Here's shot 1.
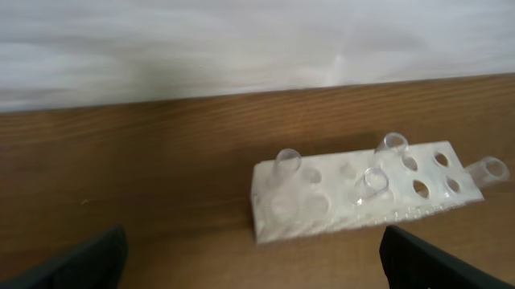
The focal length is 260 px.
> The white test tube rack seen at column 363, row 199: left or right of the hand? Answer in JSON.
{"estimate": "right"}
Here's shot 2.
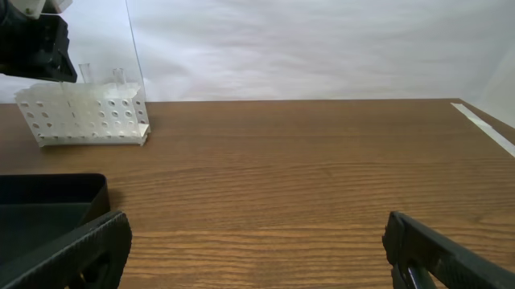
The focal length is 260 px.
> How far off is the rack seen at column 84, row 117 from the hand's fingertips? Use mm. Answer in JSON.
{"estimate_mm": 436}
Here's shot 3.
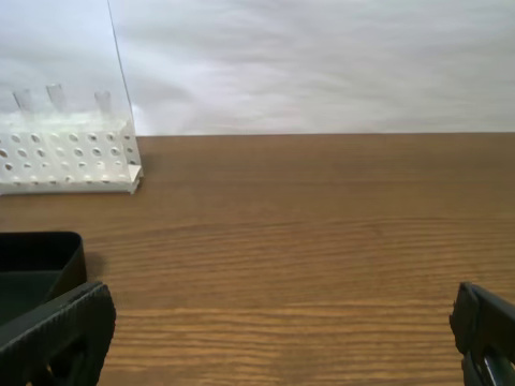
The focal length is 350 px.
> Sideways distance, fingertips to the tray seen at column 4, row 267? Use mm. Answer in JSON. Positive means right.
{"right_mm": -273}
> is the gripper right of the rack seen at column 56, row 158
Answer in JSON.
{"estimate": true}
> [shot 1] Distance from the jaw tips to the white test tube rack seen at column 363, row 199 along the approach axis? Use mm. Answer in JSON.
{"estimate_mm": 100}
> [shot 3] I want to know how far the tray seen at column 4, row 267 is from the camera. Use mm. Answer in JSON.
{"estimate_mm": 327}
